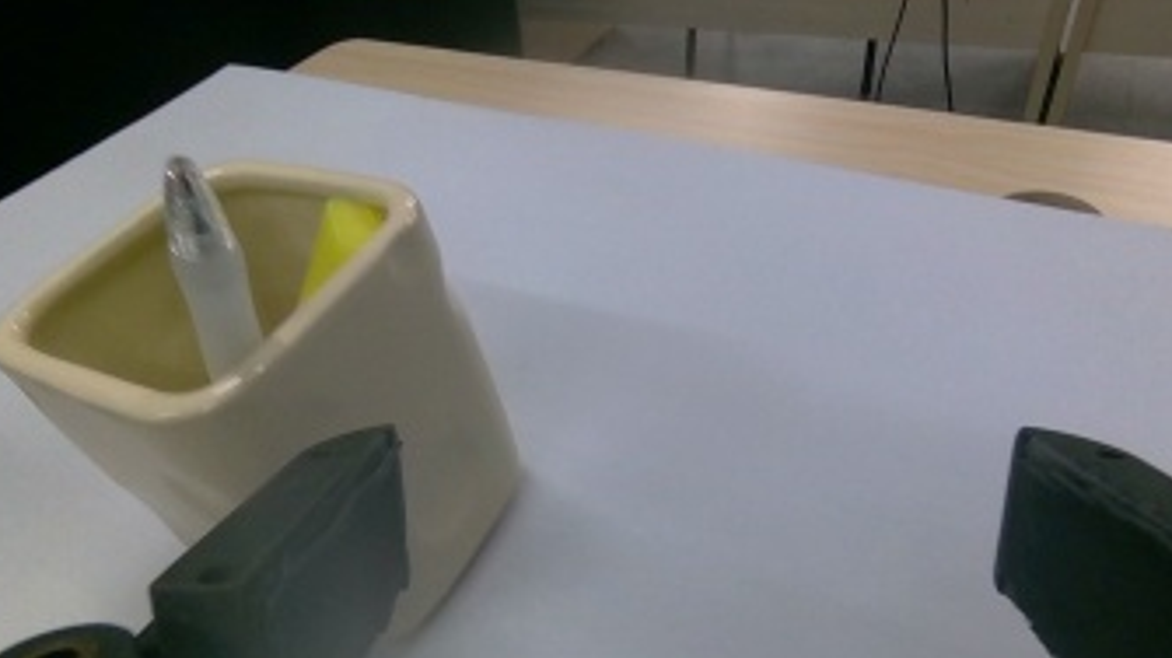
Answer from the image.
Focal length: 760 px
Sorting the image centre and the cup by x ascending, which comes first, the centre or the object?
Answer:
the object
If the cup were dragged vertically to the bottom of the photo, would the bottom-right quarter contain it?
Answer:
no
